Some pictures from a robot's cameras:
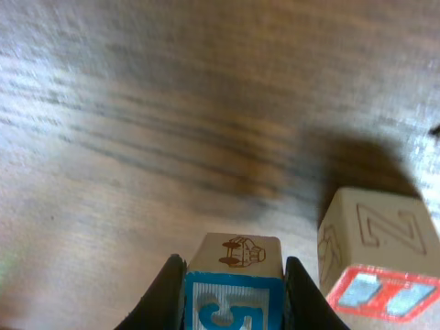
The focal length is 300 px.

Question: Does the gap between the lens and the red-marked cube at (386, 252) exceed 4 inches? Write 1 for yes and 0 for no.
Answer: 0

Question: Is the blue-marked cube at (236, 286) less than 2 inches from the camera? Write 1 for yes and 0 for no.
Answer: 0

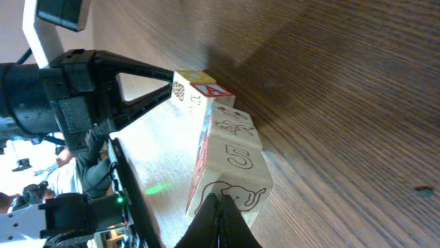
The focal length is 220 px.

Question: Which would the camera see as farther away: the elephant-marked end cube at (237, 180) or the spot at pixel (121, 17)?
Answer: spot at pixel (121, 17)

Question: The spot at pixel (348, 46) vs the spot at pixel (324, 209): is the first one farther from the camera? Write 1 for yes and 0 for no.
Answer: 0

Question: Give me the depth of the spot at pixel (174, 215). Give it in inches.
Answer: 12.9

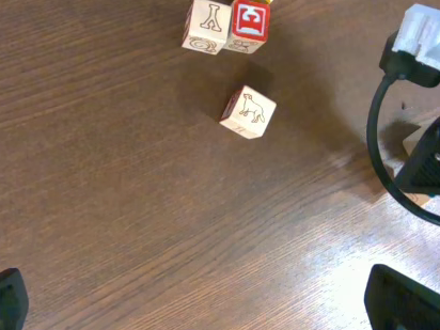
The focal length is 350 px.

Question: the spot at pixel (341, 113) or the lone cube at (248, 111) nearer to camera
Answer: lone cube at (248, 111)

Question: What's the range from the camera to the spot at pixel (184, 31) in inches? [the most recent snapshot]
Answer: 11.3

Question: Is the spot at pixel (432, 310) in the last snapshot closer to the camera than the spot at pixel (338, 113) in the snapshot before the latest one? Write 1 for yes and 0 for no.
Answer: 1

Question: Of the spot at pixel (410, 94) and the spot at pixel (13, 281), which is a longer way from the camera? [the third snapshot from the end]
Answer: spot at pixel (13, 281)

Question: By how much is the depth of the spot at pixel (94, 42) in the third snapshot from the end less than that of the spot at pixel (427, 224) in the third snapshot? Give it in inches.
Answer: 10.7

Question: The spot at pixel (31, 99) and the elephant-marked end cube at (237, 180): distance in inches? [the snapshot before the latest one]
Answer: 6.7

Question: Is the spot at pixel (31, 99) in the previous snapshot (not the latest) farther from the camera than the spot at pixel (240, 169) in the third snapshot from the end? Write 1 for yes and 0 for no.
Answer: 1

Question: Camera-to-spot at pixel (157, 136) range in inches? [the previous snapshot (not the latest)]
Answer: 13.8

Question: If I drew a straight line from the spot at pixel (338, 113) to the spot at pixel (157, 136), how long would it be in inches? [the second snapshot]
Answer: 11.2

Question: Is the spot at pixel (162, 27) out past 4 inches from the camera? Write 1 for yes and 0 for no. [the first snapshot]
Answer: 0

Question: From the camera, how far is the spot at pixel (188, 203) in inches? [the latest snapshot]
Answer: 11.3

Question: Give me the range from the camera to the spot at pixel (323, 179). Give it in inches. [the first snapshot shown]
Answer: 4.0

